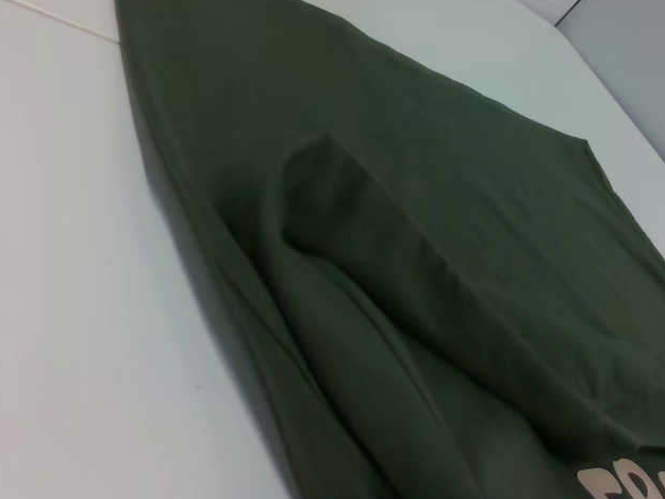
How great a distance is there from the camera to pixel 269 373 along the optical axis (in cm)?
22.4

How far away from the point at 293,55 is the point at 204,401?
10.19 inches

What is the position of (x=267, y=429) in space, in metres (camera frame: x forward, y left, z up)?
(0.213, 0.021, -0.059)

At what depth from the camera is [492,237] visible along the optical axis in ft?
1.337

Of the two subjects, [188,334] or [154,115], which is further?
[154,115]

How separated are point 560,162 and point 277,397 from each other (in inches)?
18.43

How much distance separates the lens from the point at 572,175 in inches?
23.77

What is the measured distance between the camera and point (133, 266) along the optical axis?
223 millimetres

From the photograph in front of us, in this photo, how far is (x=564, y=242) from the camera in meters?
0.484

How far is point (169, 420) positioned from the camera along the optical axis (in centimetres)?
19.3

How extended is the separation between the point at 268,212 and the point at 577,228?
1.090 feet

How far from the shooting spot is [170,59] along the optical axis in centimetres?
32.3

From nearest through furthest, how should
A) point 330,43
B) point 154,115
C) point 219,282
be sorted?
point 219,282, point 154,115, point 330,43

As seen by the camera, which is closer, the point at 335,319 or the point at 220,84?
the point at 335,319

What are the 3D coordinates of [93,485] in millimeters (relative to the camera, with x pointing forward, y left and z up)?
(168, 62, -61)

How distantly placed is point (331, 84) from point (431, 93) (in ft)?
0.425

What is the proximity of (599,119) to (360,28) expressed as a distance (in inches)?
18.22

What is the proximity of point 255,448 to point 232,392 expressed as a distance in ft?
0.066

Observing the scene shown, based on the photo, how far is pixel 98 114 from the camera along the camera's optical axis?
263 mm

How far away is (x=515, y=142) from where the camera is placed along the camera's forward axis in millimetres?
569

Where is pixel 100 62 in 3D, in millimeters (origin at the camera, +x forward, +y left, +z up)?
(287, 102, 82)

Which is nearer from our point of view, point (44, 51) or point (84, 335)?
point (84, 335)

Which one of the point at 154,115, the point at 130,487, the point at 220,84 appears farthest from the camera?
the point at 220,84
